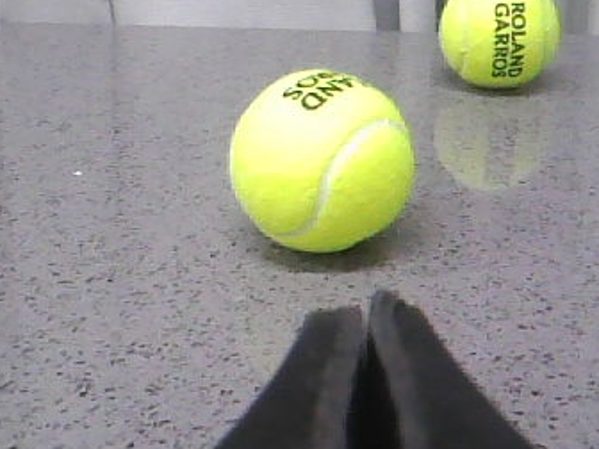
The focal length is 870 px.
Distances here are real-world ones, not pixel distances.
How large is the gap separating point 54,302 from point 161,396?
7.0 cm

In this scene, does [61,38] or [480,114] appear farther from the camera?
[61,38]

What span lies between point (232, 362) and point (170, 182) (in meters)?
0.15

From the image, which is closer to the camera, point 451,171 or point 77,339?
point 77,339

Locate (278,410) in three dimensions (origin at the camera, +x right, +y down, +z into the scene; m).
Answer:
(-0.002, 0.019, 0.091)

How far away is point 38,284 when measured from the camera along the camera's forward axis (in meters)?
0.32

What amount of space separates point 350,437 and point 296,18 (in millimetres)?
589

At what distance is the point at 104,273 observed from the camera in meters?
0.33

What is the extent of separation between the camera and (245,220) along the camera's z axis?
1.199ft

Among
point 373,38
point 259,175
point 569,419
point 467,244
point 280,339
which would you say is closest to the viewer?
point 569,419

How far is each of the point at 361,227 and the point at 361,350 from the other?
20.7cm

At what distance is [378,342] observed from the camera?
0.11 meters

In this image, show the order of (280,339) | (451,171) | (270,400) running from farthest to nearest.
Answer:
(451,171), (280,339), (270,400)

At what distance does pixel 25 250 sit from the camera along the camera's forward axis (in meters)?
0.35

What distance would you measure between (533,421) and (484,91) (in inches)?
11.86

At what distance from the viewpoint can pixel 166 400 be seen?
261 millimetres

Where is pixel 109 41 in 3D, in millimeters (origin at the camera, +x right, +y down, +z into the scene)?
(-136, -132, 635)

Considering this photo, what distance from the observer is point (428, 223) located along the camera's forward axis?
1.170ft

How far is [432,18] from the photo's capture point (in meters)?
0.65

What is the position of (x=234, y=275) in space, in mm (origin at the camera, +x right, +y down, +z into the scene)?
(-24, 18, 324)

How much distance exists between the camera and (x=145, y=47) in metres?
0.62

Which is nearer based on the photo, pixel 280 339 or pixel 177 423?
pixel 177 423

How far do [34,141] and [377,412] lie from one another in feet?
1.26
